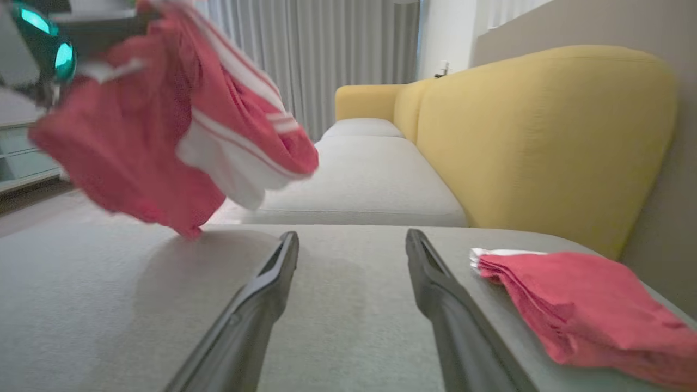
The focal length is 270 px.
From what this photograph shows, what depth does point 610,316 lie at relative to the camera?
20.6 centimetres

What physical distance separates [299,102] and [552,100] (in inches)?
137.06

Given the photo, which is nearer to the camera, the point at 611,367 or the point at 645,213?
the point at 611,367

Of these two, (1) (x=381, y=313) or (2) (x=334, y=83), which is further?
(2) (x=334, y=83)

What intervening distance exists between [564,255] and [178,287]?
0.43 metres

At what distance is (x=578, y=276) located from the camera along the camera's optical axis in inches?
10.30

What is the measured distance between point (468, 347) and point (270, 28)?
4.05 metres

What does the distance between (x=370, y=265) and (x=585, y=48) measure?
1.861 feet

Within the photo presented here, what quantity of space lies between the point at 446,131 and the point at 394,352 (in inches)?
36.39

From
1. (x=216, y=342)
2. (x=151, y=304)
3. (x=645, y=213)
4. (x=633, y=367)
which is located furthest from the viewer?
(x=645, y=213)

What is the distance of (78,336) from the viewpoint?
0.23 meters

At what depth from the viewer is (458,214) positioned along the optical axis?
0.63 meters

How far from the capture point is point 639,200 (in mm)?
523

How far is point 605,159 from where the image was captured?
49.1 cm

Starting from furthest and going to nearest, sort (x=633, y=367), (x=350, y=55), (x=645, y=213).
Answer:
(x=350, y=55)
(x=645, y=213)
(x=633, y=367)

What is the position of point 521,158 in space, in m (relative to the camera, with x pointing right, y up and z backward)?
(0.345, 0.120, -0.531)

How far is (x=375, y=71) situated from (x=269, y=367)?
3.72m

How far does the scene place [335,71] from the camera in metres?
3.37

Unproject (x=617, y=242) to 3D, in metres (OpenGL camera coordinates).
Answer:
(0.588, -0.053, -0.565)

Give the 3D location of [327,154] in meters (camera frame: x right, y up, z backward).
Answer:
(-0.082, 0.243, -1.024)

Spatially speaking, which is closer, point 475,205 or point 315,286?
point 315,286

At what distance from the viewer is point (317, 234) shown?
41.7 centimetres

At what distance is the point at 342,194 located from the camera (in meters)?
0.66
